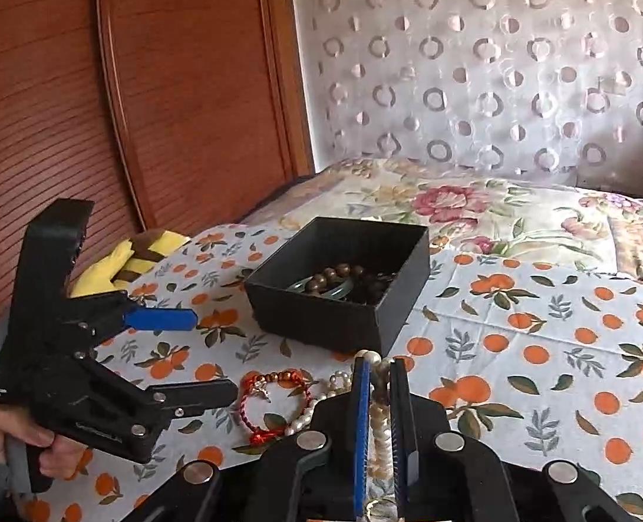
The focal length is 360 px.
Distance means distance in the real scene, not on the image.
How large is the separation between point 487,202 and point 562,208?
10.32 inches

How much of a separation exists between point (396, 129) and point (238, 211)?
1276 millimetres

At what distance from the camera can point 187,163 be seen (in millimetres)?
1085

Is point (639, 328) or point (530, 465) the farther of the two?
point (639, 328)

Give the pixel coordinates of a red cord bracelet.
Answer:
[264, 402]

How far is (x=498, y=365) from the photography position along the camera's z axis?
0.795 feet

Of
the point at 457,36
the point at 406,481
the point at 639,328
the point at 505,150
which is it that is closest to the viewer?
the point at 406,481

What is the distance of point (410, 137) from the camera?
2100 mm

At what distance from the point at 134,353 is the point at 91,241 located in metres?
0.70

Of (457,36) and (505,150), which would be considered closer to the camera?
(457,36)

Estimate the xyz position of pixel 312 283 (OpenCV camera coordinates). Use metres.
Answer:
(-0.008, 0.019, 0.314)

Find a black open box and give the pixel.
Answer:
[343, 290]

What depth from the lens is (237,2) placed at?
42.09 inches

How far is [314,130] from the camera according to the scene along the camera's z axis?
2418 mm

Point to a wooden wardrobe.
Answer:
(87, 89)

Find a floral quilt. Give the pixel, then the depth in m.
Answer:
(470,213), 1.065 m

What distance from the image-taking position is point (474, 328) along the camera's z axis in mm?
281

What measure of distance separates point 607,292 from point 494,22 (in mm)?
1898

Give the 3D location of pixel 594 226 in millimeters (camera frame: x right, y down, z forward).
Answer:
(813, -117, 867)

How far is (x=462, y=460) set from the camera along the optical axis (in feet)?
0.21

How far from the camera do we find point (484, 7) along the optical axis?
4.820 ft
